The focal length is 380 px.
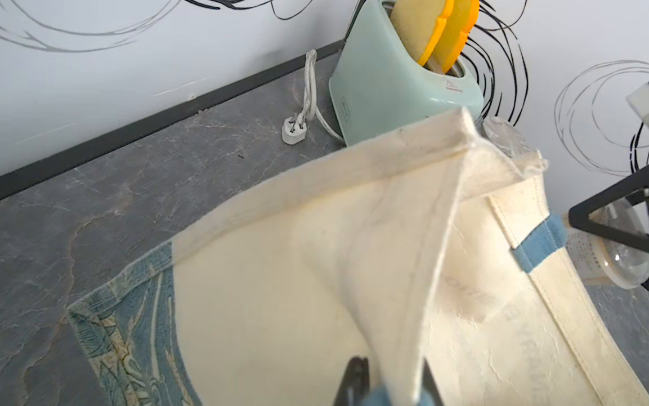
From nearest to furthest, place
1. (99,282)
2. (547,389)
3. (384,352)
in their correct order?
(384,352)
(547,389)
(99,282)

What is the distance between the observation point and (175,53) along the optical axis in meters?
0.46

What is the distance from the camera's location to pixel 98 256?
366mm

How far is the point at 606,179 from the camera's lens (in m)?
0.61

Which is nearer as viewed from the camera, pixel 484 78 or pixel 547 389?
pixel 547 389

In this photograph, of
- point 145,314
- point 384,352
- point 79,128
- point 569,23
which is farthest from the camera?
point 569,23

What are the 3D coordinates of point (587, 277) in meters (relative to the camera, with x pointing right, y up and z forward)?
(0.240, -0.064, 0.319)

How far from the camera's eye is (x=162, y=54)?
447 millimetres

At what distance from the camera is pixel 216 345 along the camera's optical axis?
0.567 ft

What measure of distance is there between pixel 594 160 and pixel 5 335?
78.2 cm

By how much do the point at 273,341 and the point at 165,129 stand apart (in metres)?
0.37

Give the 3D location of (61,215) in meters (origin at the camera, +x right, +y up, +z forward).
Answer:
(-0.225, -0.007, 0.375)

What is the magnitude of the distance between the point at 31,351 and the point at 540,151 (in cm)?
72.9

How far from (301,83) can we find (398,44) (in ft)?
0.67

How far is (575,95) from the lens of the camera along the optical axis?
1.904 ft

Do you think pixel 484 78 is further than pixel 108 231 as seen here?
Yes

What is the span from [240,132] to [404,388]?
1.474 ft

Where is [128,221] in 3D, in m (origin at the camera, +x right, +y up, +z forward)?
(-0.178, -0.013, 0.391)

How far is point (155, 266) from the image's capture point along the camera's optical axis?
0.639 ft

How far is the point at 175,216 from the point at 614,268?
1.343 ft

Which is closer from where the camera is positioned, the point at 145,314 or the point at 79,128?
the point at 145,314

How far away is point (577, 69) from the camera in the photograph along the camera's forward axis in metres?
0.56

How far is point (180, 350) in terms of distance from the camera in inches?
7.40
